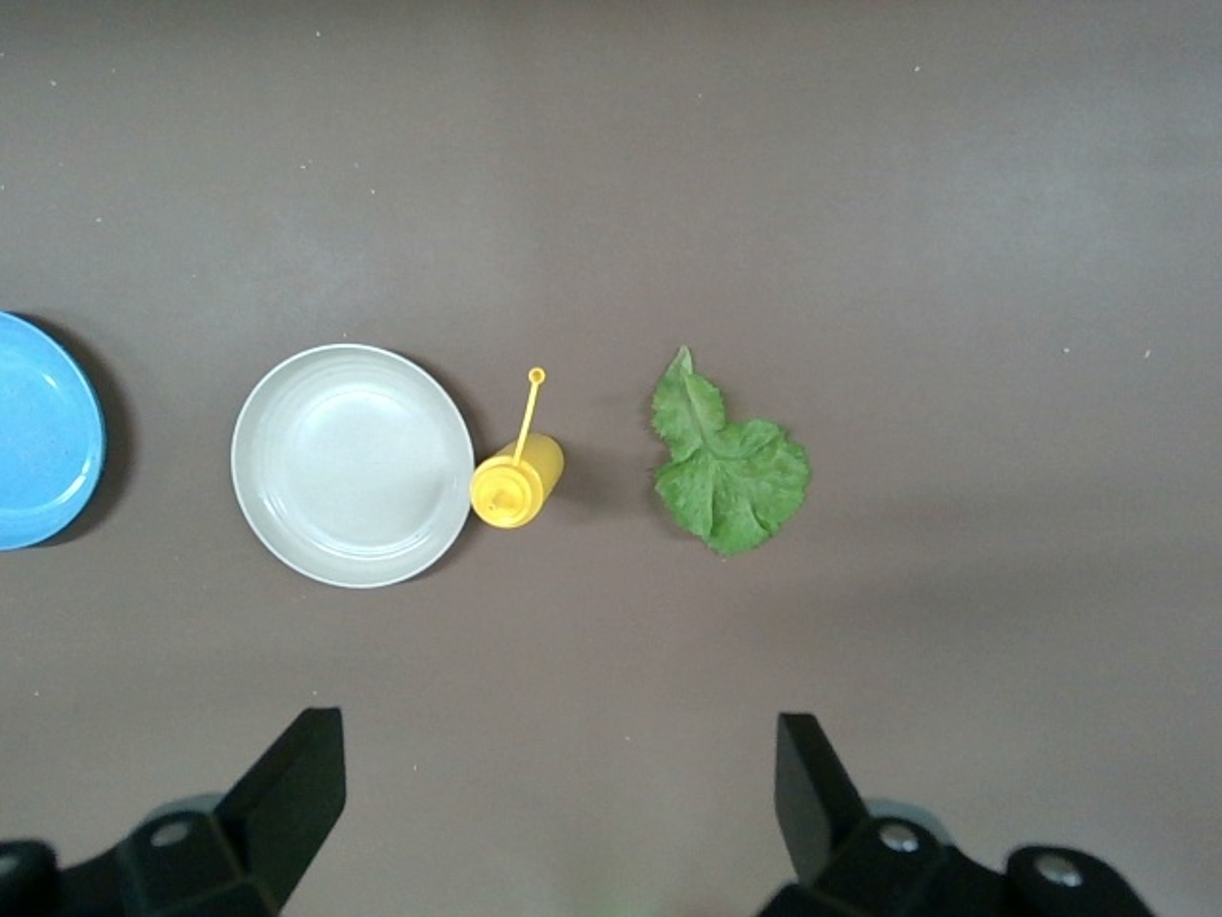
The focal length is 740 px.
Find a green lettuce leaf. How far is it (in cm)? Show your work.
Position in the image: (732, 482)
Edge pixels: (654, 411), (783, 522)
Size in the image = √((783 - 654)² + (522 - 411)²) = 170 px
Real size ≈ 14.1 cm
Depth = focal length × real size / size in the image = 740 × 14.1 / 170 = 61.4 cm
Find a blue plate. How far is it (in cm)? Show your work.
Position in the image: (52, 434)
Edge pixels: (52, 341), (52, 533)
Size in the image = 533 - 341 = 192 px
Real size ≈ 15.9 cm
Depth = focal length × real size / size in the image = 740 × 15.9 / 192 = 61.3 cm
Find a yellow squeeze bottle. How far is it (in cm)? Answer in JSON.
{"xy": [510, 486], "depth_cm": 46.0}
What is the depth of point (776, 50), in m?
0.560
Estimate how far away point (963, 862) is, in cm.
10.7
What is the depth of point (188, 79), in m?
0.573
